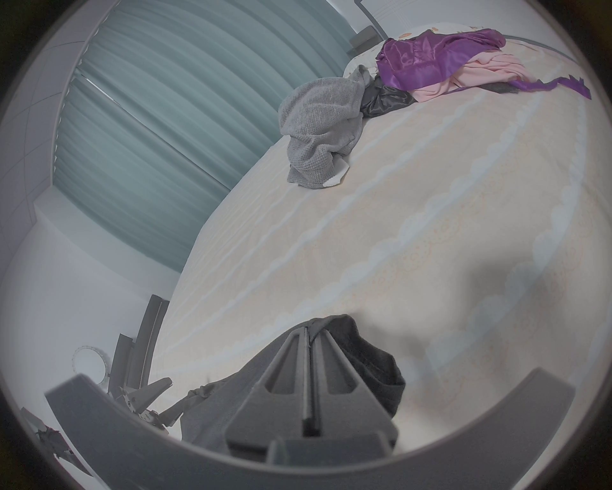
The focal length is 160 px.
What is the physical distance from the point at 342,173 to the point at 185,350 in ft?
1.573

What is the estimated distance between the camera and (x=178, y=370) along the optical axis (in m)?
0.270

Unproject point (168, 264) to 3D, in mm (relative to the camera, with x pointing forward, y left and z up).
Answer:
(1926, 1946, -281)

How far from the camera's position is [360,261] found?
129mm

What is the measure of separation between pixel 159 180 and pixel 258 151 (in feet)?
3.351

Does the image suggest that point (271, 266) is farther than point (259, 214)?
No

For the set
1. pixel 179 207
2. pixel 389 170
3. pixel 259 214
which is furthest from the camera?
pixel 179 207

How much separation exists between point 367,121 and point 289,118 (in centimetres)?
14.5

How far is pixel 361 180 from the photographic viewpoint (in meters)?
0.180

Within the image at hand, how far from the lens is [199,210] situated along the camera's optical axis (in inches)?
58.40

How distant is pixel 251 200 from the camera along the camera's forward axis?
0.481 metres

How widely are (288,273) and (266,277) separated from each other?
42mm

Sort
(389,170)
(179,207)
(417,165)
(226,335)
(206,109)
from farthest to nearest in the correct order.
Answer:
(179,207)
(206,109)
(226,335)
(389,170)
(417,165)

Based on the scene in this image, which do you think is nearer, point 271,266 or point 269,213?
point 271,266

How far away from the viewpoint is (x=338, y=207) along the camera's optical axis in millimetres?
182

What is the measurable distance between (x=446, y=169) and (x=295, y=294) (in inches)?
7.12

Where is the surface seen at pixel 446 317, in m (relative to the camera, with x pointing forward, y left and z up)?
(0.070, -0.078, -0.040)

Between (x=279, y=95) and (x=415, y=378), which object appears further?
(x=279, y=95)

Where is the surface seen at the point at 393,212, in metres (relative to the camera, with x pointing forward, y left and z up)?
(0.129, -0.074, 0.027)

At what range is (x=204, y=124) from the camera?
0.983 m

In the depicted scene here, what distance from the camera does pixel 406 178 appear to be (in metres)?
0.135

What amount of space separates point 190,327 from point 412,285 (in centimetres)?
44.8

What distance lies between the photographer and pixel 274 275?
197mm
